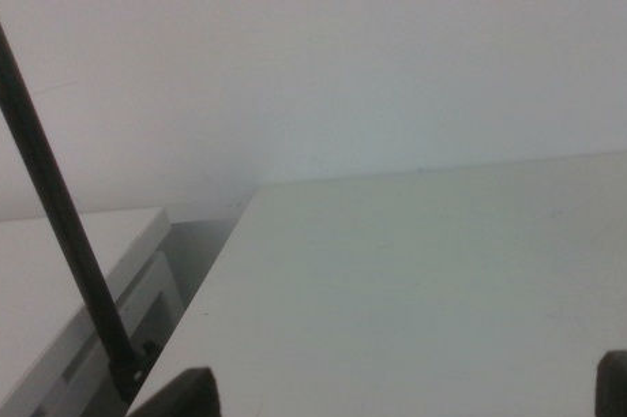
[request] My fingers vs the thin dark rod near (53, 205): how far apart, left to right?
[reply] 240mm left
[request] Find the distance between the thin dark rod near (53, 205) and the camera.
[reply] about 431mm
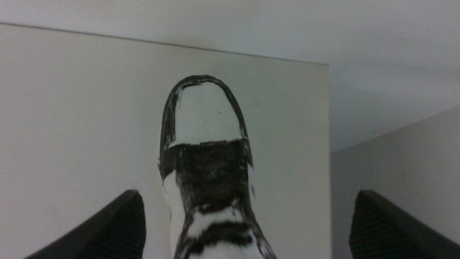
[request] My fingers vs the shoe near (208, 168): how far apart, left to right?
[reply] 17mm left
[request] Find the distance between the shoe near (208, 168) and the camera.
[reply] about 168mm
